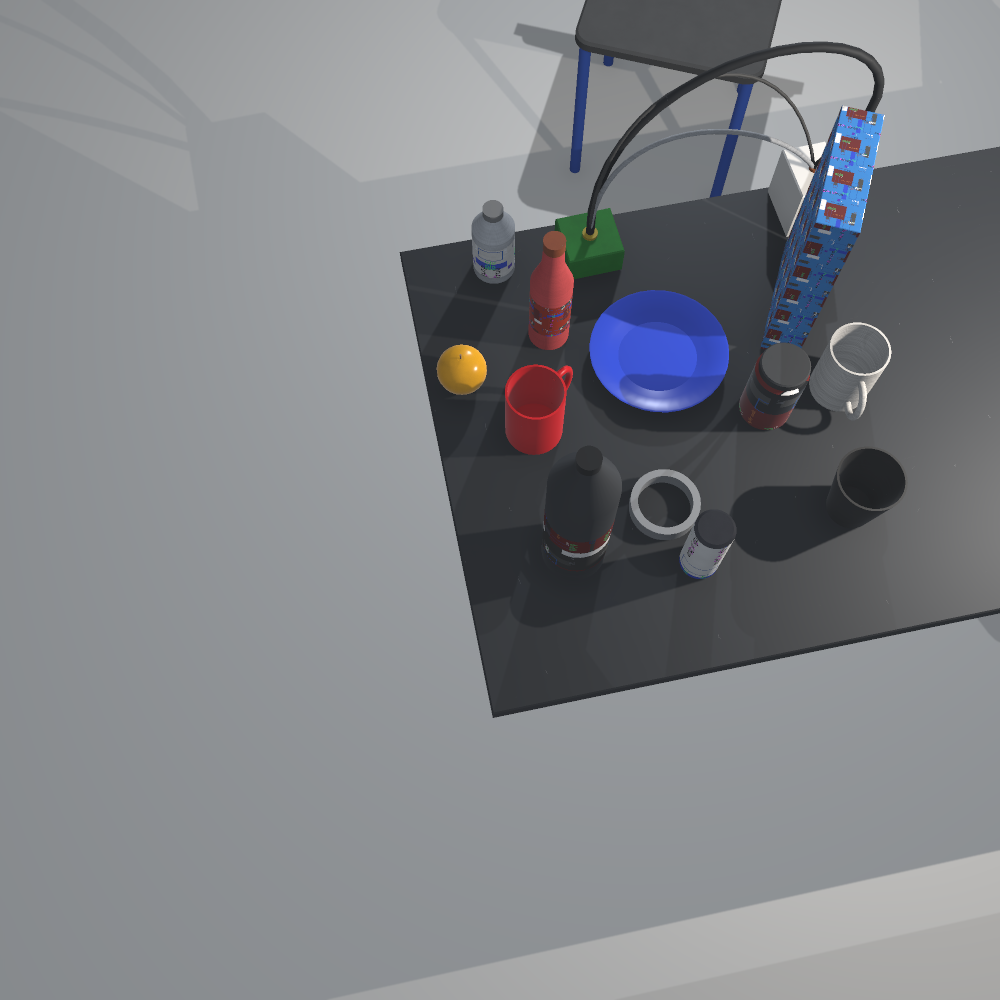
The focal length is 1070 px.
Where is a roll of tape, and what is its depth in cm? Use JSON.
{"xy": [673, 480], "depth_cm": 148.5}
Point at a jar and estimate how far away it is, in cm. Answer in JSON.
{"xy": [775, 386], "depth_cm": 141.2}
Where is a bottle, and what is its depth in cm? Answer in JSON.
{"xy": [579, 513], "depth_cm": 122.6}
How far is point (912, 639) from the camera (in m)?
2.376
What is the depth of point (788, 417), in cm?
151.8
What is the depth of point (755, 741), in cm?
229.6
